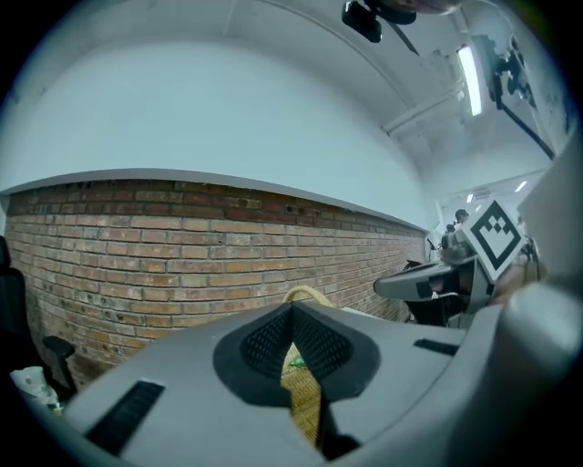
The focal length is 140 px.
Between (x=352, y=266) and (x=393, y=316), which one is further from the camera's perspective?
(x=393, y=316)

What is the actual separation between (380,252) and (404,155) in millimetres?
2068

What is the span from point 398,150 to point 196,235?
279.3 centimetres

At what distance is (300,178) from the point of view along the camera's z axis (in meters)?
0.623

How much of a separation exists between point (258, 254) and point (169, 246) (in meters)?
0.384

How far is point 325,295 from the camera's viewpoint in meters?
0.785

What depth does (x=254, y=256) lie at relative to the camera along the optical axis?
2.034ft

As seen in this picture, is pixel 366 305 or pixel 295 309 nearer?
pixel 295 309

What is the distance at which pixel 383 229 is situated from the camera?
1.242 metres

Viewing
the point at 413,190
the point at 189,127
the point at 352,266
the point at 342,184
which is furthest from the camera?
the point at 413,190

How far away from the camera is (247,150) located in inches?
20.07

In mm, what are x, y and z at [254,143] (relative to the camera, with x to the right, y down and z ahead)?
(-157, -399, 529)

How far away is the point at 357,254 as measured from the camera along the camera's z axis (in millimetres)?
978

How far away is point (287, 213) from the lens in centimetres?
72.9

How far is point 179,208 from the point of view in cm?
48.7

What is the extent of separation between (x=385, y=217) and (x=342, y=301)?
86.8cm

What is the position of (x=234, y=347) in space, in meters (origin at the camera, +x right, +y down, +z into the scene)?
(-0.025, 0.050, 0.048)
